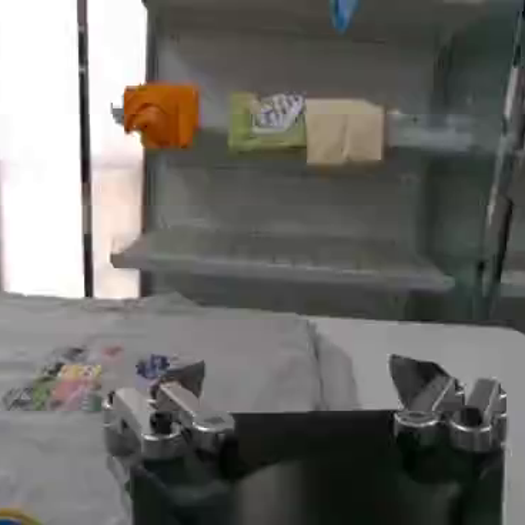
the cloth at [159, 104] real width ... 17.8 cm
